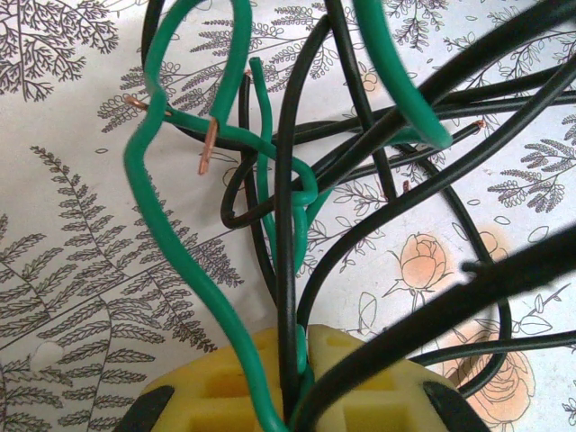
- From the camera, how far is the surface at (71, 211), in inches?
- 4 in
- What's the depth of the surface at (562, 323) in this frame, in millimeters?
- 116 mm
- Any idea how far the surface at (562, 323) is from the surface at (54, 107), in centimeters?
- 18 cm
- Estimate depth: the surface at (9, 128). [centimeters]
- 10 cm
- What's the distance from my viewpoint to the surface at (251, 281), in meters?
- 0.10 m
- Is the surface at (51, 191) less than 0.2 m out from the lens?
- Yes
